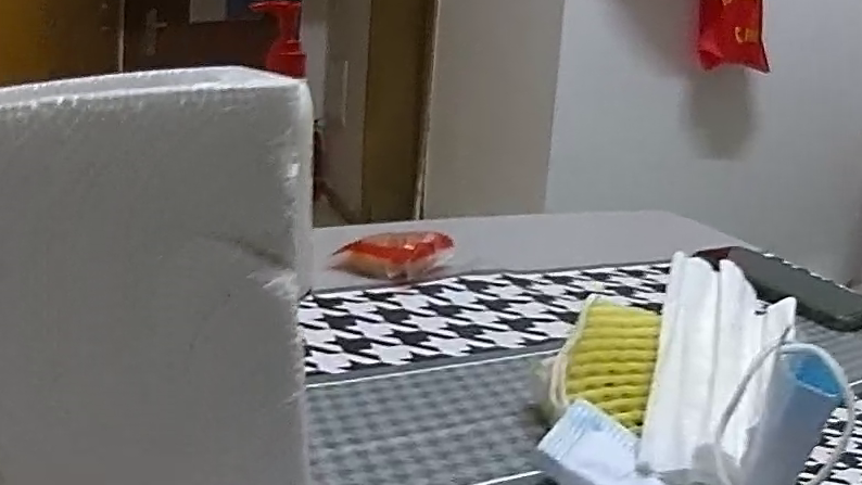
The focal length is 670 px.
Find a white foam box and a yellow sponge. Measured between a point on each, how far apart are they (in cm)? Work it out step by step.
White foam box: at (26, 304), depth ≈ 14.0 cm
Yellow sponge: at (606, 362), depth ≈ 29.5 cm
Difference in the image plane ≈ 16.9 cm
Depth difference = 29.5 - 14.0 = 15.5 cm
Straight-line distance = √(difference in the image plane² + depth difference²) = √(16.9² + 15.5²) = 22.9 cm
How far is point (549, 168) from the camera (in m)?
1.529
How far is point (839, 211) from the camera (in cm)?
204.8
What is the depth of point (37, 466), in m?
0.155
